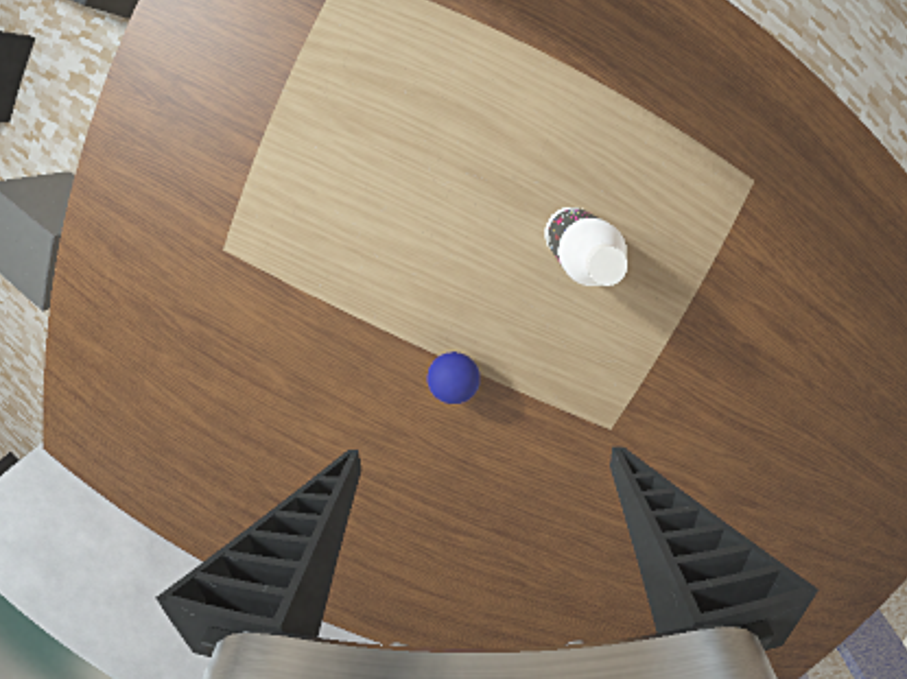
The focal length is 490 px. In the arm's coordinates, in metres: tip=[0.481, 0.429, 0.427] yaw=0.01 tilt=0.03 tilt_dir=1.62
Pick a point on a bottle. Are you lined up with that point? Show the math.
Bottle: at (586, 247)
Where the gripper would land: (483, 255)
Error right in the picture ≈ 0.080 m
Error up in the picture ≈ 0.033 m
Picture right, in the arm's axes = (cos(yaw), sin(yaw)) = (cos(0.01), sin(0.01)) = (1.000, 0.010)
Picture up, in the arm's axes = (-sin(yaw), cos(yaw)) = (-0.010, 1.000)
Move = error right × picture right + error up × picture up = 0.080 × (1.000, 0.010) + 0.033 × (-0.010, 1.000) = (0.080, 0.034) m
Goal = tip + move = (0.481, 0.429) + (0.080, 0.034) = (0.561, 0.463) m
Length of the move = √(0.080² + 0.034²) = 0.087 m
Lined up (within 0.02 m)? 0.087 ≥ 0.02, so no
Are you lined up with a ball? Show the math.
Ball: at (453, 378)
Where the gripper would land: (483, 255)
Error right in the picture ≈ -0.032 m
Error up in the picture ≈ -0.116 m
Picture right, in the arm's axes = (cos(yaw), sin(yaw)) = (cos(0.01), sin(0.01)) = (1.000, 0.010)
Picture up, in the arm's axes = (-sin(yaw), cos(yaw)) = (-0.010, 1.000)
Move = error right × picture right + error up × picture up = -0.032 × (1.000, 0.010) + (-0.116) × (-0.010, 1.000) = (-0.031, -0.116) m
Goal = tip + move = (0.481, 0.429) + (-0.031, -0.116) = (0.450, 0.313) m
Length of the move = √((-0.031)² + (-0.116)²) = 0.120 m
Lined up (within 0.02 m)? 0.120 ≥ 0.02, so no
